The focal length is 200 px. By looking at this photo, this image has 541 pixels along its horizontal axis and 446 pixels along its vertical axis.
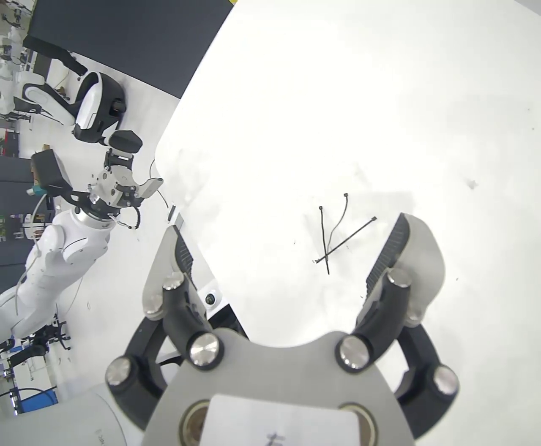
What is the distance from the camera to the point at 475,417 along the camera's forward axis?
0.655ft

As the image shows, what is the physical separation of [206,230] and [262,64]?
0.334 meters

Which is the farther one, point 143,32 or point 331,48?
point 143,32

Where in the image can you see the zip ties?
(345,241)

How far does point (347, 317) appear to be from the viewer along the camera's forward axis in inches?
10.99

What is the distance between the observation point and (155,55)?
1.278 m

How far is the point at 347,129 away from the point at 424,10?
0.538 feet

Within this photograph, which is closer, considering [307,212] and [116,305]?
[307,212]

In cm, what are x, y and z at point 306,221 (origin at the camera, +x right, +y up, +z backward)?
(4.6, -1.0, -30.8)

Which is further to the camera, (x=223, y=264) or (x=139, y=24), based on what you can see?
(x=139, y=24)

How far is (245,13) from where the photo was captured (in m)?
0.365

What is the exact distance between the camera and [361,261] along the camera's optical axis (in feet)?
0.881

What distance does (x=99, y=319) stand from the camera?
7.590 feet

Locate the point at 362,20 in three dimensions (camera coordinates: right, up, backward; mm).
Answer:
(116, 267, -259)

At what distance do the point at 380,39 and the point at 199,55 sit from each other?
1671mm

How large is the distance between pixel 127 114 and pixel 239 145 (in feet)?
9.628

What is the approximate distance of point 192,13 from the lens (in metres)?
1.185

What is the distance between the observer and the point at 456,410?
21.1 centimetres
